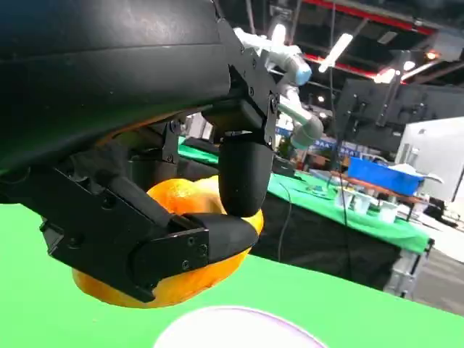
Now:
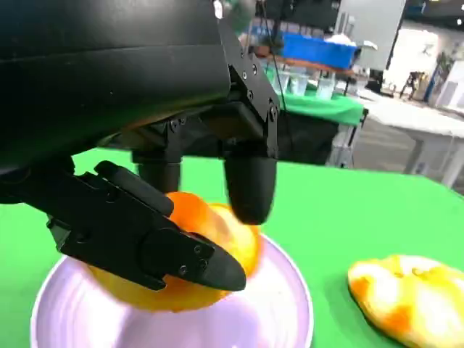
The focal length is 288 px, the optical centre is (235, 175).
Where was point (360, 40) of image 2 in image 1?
[425, 171]
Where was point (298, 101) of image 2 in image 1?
[359, 219]
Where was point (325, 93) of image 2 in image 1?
[387, 215]
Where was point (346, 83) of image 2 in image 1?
[410, 209]
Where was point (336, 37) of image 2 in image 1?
[401, 166]
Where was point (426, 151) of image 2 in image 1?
out of view
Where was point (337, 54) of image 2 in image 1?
[401, 181]
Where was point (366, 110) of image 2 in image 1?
[432, 240]
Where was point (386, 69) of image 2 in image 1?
[451, 201]
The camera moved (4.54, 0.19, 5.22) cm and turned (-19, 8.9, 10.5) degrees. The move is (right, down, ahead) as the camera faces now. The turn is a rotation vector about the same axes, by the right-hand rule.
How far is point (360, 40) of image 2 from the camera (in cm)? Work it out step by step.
Same point in image 1: (425, 171)
Lens distortion: small
Without the rotation = (425, 171) rotated by (19, -8.9, -10.5) degrees = (366, 45)
Shift in x = 366 - 360 = 6 px, too small to triangulate
Depth ≈ 121.1 cm
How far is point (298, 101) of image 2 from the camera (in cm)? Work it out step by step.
Same point in image 1: (359, 219)
Lens distortion: small
Without the rotation = (359, 219) rotated by (19, -8.9, -10.5) degrees = (307, 104)
Shift in x = 307 - 298 = 9 px, too small to triangulate
Depth ≈ 85.5 cm
